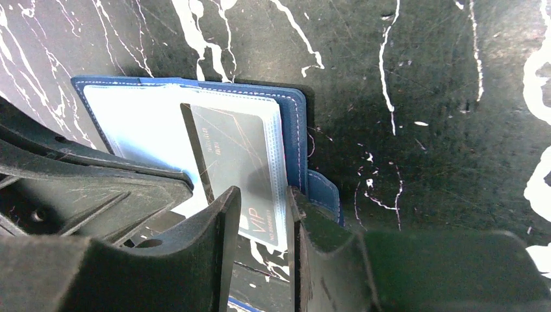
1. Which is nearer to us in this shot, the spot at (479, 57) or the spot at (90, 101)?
spot at (479, 57)
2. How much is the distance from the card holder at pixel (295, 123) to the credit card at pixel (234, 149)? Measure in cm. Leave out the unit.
3.9
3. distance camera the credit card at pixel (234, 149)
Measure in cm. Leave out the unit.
14.8
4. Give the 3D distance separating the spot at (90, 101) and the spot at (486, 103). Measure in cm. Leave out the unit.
21.0
